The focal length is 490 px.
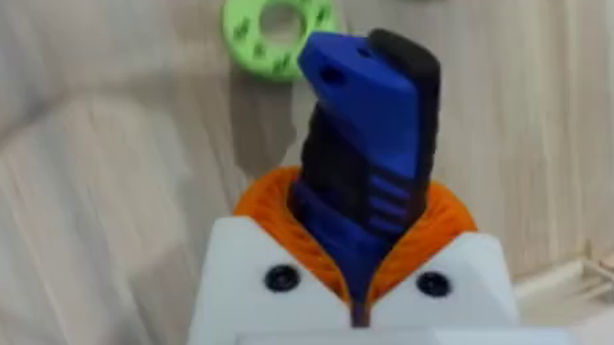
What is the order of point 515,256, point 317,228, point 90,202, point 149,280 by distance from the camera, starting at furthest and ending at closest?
point 515,256
point 149,280
point 90,202
point 317,228

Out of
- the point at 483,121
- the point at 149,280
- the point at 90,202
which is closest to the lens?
the point at 90,202

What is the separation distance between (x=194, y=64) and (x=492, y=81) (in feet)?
0.900

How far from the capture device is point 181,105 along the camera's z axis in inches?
15.01

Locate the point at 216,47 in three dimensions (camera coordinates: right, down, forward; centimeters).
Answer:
(-6.9, -9.7, 37.8)

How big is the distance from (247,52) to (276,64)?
24 millimetres

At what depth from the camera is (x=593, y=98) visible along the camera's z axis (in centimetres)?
48.8

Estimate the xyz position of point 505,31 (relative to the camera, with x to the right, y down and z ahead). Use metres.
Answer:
(0.189, -0.134, 0.443)

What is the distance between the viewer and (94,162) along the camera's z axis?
375 mm

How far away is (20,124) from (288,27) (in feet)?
0.672

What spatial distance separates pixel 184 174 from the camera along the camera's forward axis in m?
0.394

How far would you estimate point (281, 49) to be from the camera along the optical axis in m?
0.371

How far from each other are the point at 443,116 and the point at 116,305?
324mm

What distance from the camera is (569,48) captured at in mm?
467

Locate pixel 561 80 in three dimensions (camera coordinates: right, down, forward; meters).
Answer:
(0.259, -0.094, 0.472)

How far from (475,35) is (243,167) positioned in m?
0.244

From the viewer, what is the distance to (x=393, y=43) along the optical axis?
15.6 cm

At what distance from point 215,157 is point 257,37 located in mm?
101

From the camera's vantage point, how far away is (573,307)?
0.501 metres

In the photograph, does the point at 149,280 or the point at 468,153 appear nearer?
the point at 149,280

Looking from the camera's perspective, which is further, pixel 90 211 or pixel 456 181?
pixel 456 181

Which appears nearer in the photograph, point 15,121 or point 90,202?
point 15,121

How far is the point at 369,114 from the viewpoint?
0.479 ft
